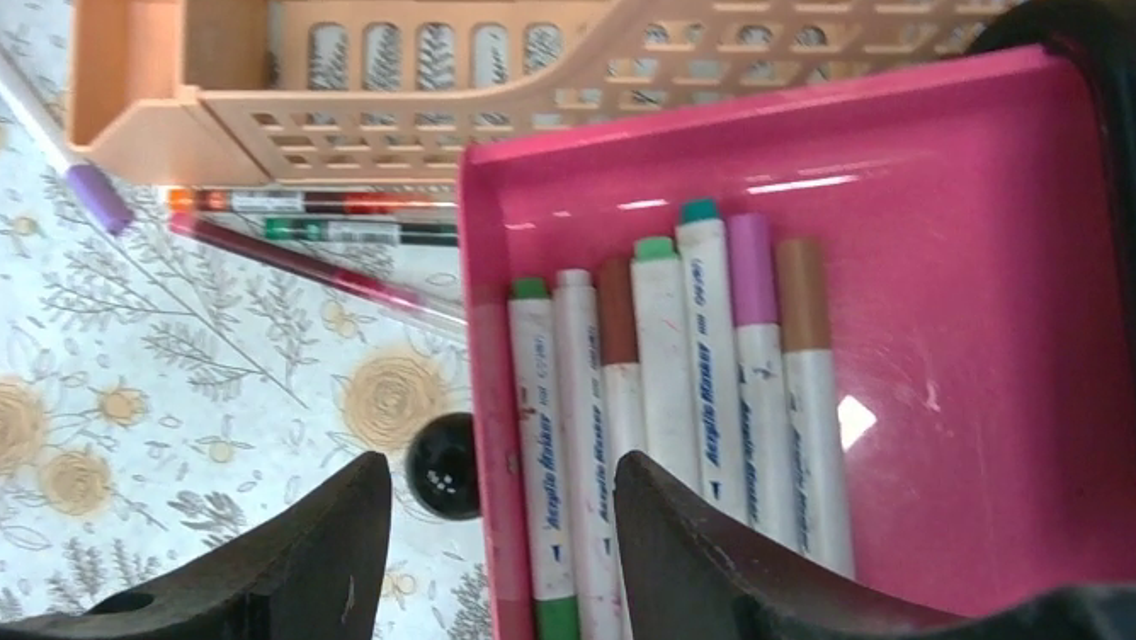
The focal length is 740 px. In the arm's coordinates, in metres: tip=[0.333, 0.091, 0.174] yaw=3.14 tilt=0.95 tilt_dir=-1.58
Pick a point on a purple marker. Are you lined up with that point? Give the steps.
Purple marker: at (90, 182)
Spot straight below the gripper: (501, 460)
Offset right in the picture ≈ -0.175 m
Offset up in the picture ≈ 0.114 m
Picture right, in the arm's axes = (cos(yaw), sin(yaw)) = (cos(3.14), sin(3.14)) = (-1.000, 0.002)
Picture up, in the arm's axes = (-sin(yaw), cos(yaw)) = (-0.002, -1.000)
Move = offset right × picture right + offset up × picture up = -0.175 × (-1.000, 0.002) + 0.114 × (-0.002, -1.000) = (0.175, -0.114) m
Target = tip + move = (0.333, 0.091) + (0.175, -0.114) = (0.508, -0.023) m
Length of the move = √(0.175² + (-0.114)²) = 0.209 m
Lined up (within 0.02 m)? 0.209 ≥ 0.02, so no
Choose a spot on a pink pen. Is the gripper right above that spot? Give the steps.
Pink pen: at (431, 310)
Spot straight below the gripper: (501, 460)
Offset right in the picture ≈ -0.030 m
Offset up in the picture ≈ 0.060 m
Picture right, in the arm's axes = (cos(yaw), sin(yaw)) = (cos(3.14), sin(3.14)) = (-1.000, 0.002)
Picture up, in the arm's axes = (-sin(yaw), cos(yaw)) = (-0.002, -1.000)
Move = offset right × picture right + offset up × picture up = -0.030 × (-1.000, 0.002) + 0.060 × (-0.002, -1.000) = (0.030, -0.060) m
Target = tip + move = (0.333, 0.091) + (0.030, -0.060) = (0.363, 0.031) m
Length of the move = √(0.030² + (-0.060)²) = 0.067 m
Lined up (within 0.02 m)? 0.067 ≥ 0.02, so no
